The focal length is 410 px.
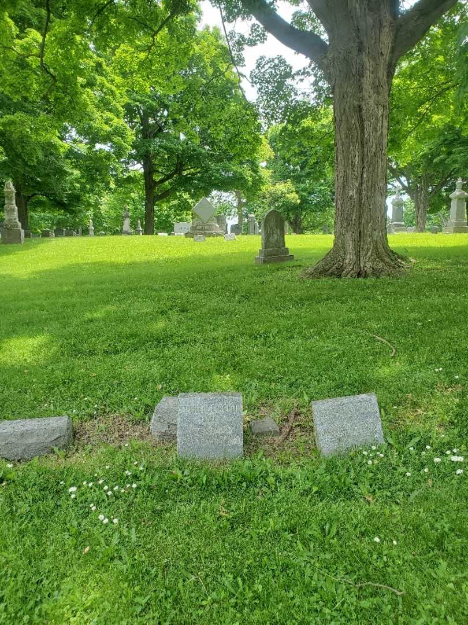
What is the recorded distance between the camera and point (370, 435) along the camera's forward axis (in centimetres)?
310

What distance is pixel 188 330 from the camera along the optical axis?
5848mm

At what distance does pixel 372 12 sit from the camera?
7547mm

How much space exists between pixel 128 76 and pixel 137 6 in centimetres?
374

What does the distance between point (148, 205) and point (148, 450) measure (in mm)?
28558

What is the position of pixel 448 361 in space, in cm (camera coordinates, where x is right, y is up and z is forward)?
(218, -50, 421)

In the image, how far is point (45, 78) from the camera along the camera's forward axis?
11008 millimetres

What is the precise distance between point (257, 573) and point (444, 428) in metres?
1.91

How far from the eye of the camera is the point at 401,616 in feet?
6.04

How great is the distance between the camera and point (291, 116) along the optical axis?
11.8 m

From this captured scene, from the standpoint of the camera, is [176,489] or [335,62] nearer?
[176,489]

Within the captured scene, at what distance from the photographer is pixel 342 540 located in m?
2.29

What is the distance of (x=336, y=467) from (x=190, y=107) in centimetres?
1545

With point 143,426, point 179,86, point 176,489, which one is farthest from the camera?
point 179,86

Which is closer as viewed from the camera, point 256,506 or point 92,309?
point 256,506

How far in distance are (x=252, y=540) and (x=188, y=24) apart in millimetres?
13006

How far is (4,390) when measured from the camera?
435cm

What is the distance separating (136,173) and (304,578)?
29918 millimetres

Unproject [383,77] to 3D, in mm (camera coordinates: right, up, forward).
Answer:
(2804, 4410, 7781)

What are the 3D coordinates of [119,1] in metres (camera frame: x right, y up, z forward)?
(-2.91, 7.87, 10.50)

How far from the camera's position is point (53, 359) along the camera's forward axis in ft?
16.7

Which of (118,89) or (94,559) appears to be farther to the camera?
(118,89)

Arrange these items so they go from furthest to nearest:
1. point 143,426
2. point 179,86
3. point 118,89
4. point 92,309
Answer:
point 118,89
point 179,86
point 92,309
point 143,426
